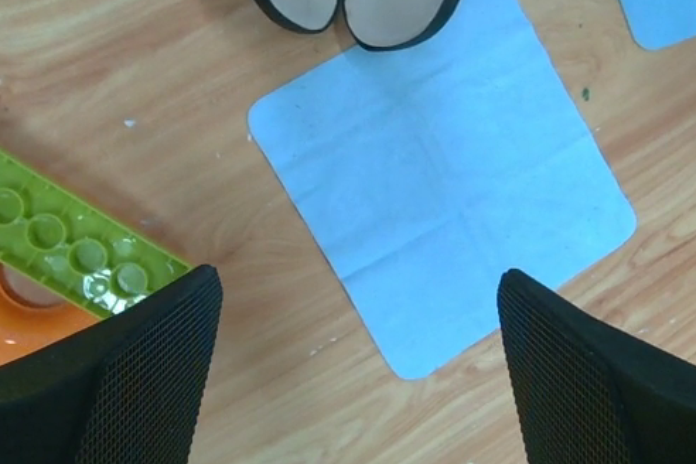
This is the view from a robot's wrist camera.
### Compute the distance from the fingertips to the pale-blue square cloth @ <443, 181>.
5.1 inches

